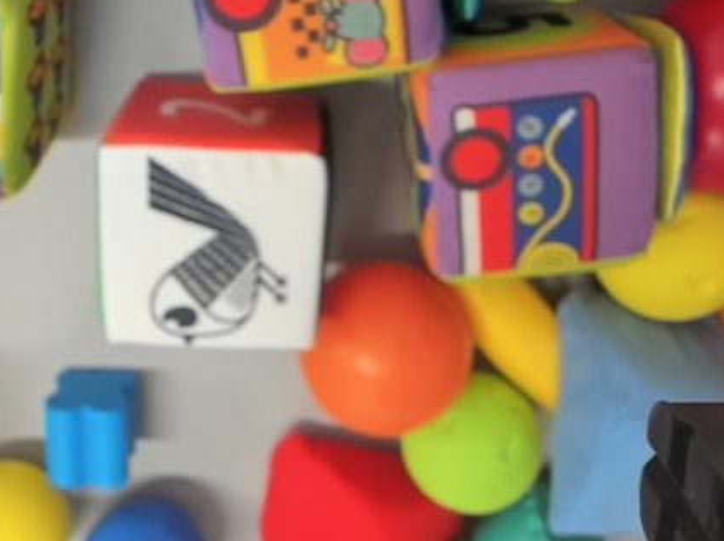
### To close the gap between the red soft block at (x=351, y=531) and the lime green ball at (x=473, y=461) by moving only the lime green ball at (x=473, y=461), which way should the arm slide it in the image, right or left?
Left.

### If I tell someone standing where the camera is to look right of the red soft block at (x=351, y=531) to find the lime green ball at (x=473, y=461), is that correct advice?
Yes.

### Which is safer from a crop that removes the bottom part of the photo, the smooth orange ball at (x=389, y=359) or the red soft block at (x=351, y=531)?
The smooth orange ball.

